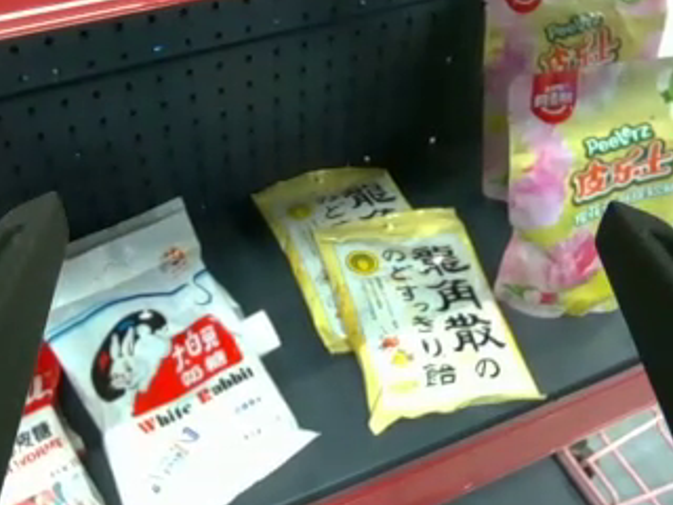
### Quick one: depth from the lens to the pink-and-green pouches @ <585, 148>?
The photo places the pink-and-green pouches @ <585, 148> at a depth of 49.2 cm.

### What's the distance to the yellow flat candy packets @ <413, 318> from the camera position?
From where the picture was taken, the yellow flat candy packets @ <413, 318> are about 53.3 cm away.

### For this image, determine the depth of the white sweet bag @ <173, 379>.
The distance between the lens and the white sweet bag @ <173, 379> is 46.8 cm.

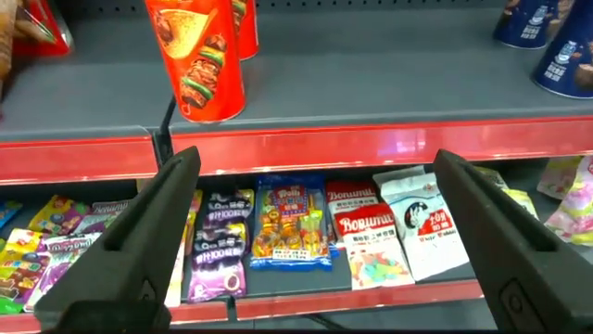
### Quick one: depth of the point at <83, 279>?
The photo places the point at <83, 279> at a depth of 6.9 cm.

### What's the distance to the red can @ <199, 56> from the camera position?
From where the picture was taken, the red can @ <199, 56> is about 23.9 cm away.

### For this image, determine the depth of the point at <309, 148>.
The distance between the lens and the point at <309, 148> is 28.5 cm.

